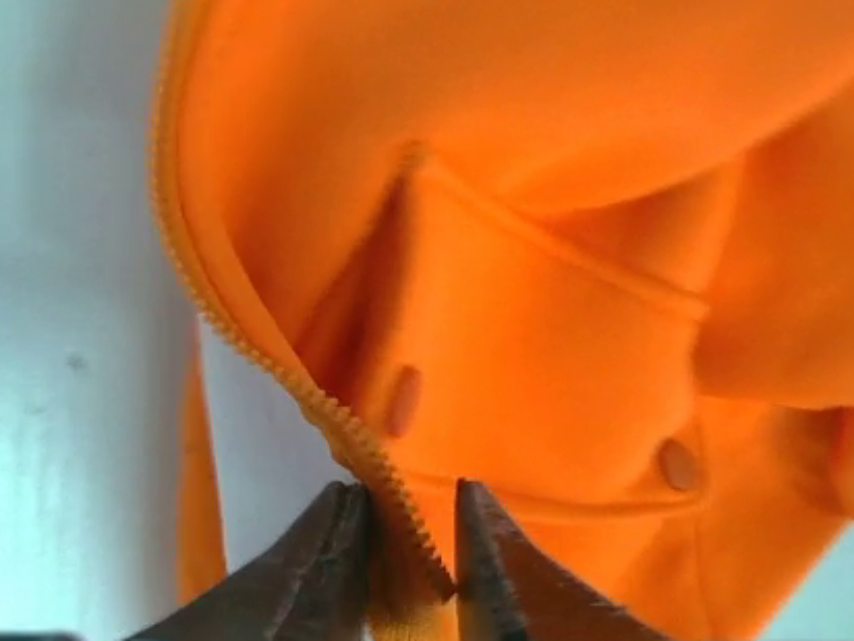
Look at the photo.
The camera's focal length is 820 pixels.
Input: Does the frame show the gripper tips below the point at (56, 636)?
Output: no
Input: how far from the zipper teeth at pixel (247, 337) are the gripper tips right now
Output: approx. 1.6 in
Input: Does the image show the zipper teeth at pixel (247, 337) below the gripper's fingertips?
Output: no
